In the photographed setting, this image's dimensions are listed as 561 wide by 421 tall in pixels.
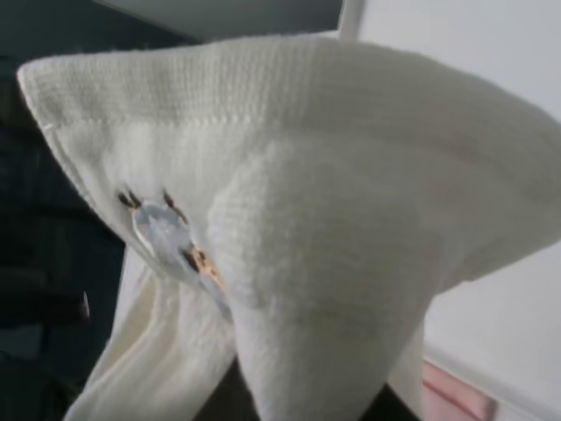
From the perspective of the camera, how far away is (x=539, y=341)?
0.281 meters

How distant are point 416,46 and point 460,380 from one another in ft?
0.693

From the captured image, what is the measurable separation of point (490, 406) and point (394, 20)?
0.253m

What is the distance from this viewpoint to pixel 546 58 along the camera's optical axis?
289 millimetres

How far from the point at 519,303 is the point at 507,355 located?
0.030m

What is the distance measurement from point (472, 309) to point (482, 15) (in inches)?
6.81

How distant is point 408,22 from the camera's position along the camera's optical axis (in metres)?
0.361

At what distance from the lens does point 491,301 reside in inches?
11.93

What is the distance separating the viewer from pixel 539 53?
0.292 meters

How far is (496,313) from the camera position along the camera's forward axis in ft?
0.985

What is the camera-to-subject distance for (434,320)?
1.085 ft

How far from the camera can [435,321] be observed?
1.083ft

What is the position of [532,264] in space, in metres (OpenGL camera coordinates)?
(0.132, -0.027, -0.286)

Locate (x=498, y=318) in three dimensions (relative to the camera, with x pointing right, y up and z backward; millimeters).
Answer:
(120, -59, -299)

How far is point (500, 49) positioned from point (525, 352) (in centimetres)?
16.9

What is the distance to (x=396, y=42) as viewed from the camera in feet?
1.202

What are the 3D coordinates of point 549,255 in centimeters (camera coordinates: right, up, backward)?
(13.8, -2.2, -27.9)

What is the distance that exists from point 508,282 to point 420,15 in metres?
0.182
